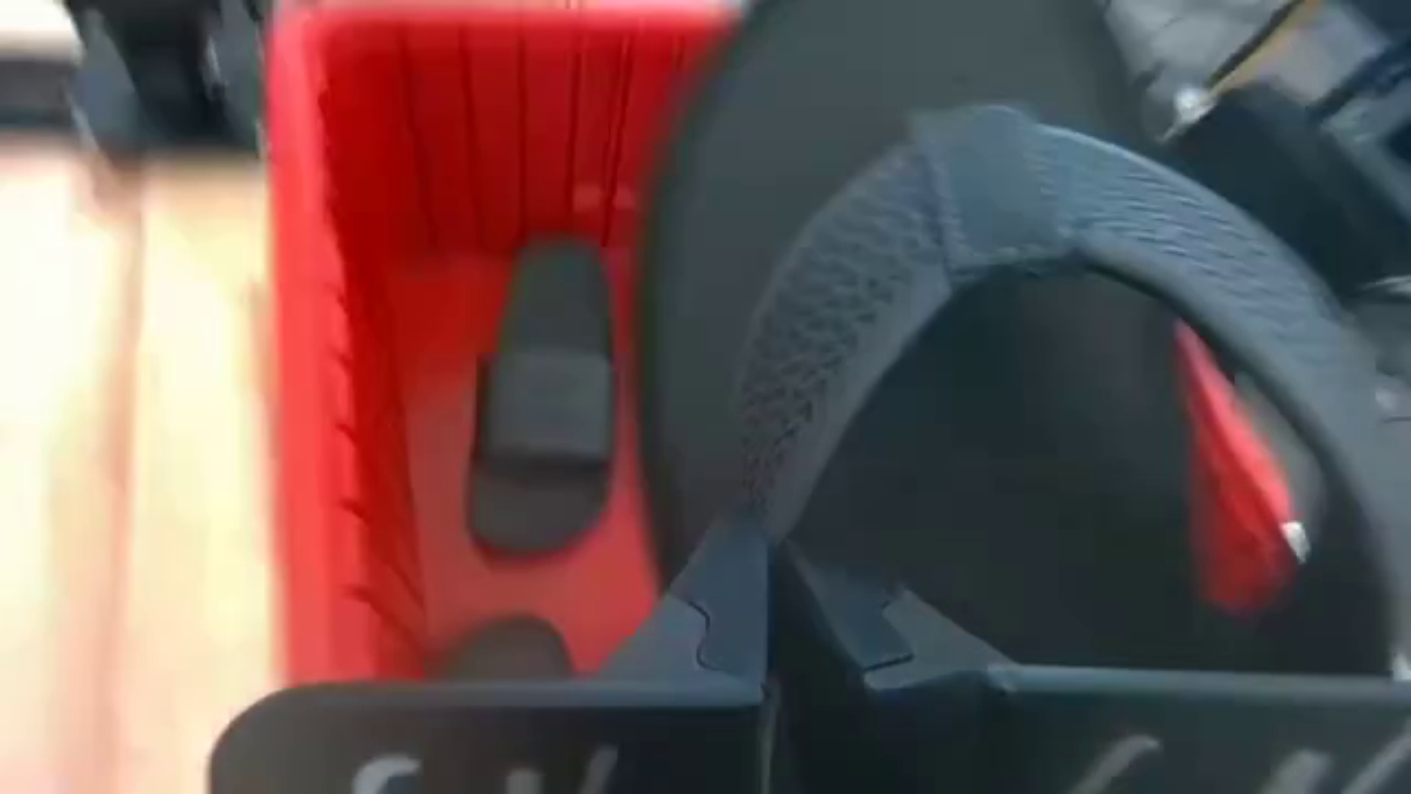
[request] Does the black slide at (541, 470) fit in 0.039 m of space side to side?
[reply] no
